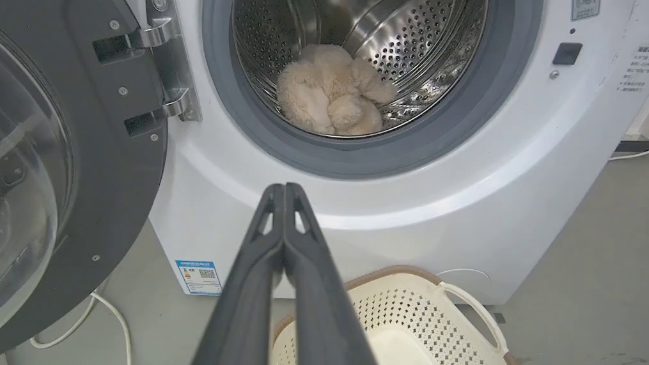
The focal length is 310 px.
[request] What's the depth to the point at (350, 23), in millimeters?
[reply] about 661 mm
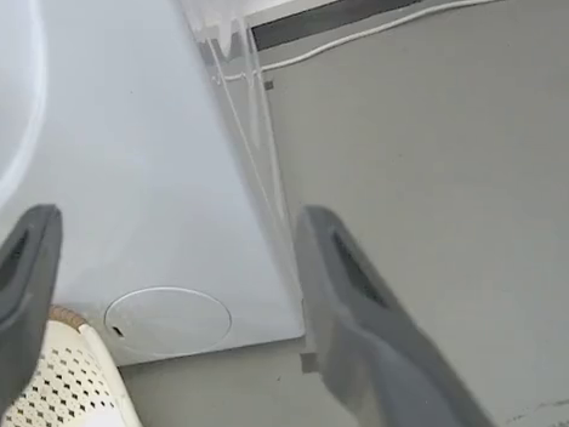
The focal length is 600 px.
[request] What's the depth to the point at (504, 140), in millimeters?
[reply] about 712 mm
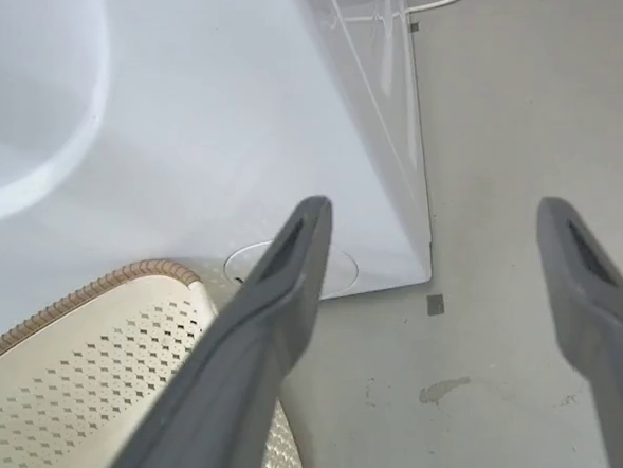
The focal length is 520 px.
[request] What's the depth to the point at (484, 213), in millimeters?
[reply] about 529 mm
